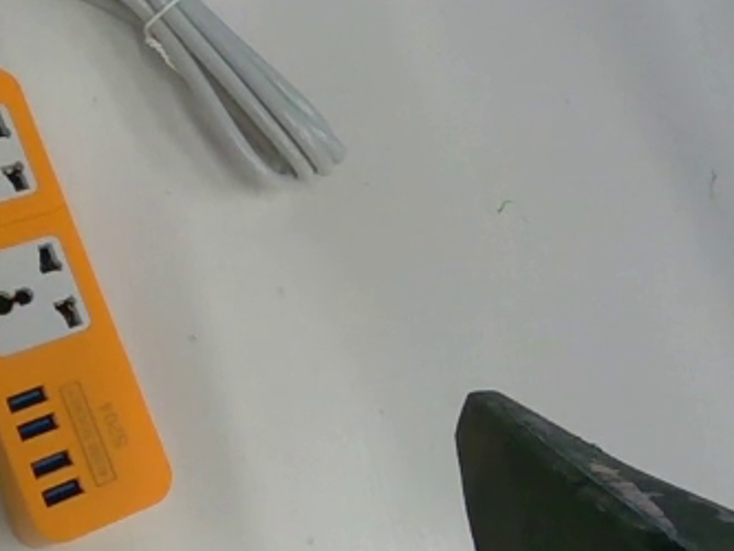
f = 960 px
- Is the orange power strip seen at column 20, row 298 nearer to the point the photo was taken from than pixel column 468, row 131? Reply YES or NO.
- YES
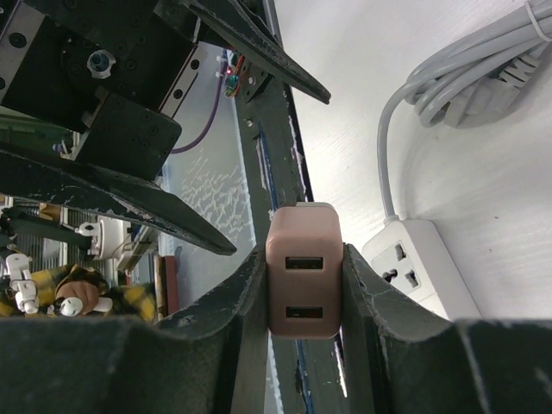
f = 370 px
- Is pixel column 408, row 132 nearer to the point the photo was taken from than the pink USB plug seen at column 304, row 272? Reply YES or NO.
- NO
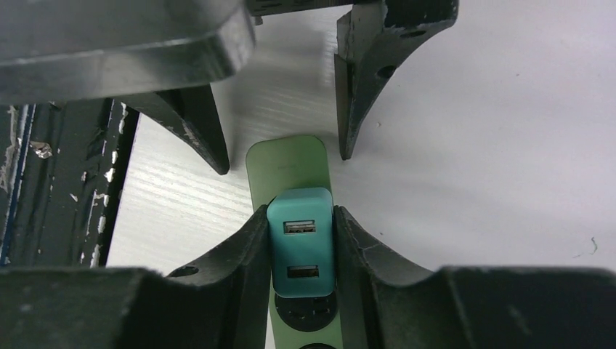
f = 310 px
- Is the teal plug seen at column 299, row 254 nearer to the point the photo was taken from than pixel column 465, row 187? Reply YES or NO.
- YES
